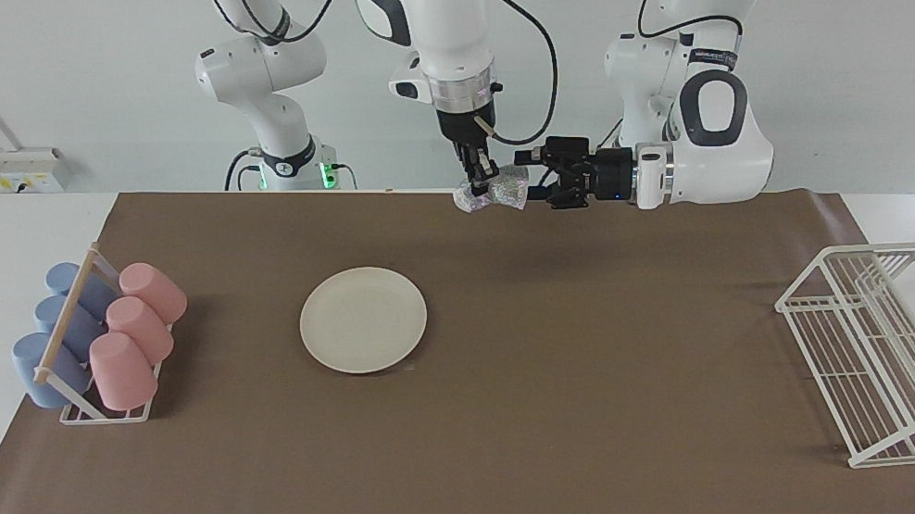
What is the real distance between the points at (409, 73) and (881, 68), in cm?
176.5
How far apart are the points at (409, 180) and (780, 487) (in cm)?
153.1
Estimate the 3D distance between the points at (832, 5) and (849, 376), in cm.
118.5
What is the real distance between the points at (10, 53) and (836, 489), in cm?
221.5
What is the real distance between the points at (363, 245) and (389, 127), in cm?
82.9
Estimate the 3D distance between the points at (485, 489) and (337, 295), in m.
0.449
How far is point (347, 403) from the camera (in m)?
0.953
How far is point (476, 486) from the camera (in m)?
0.878
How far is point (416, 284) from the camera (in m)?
1.091
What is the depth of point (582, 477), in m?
0.888
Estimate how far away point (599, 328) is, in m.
1.048
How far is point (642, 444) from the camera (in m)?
0.922
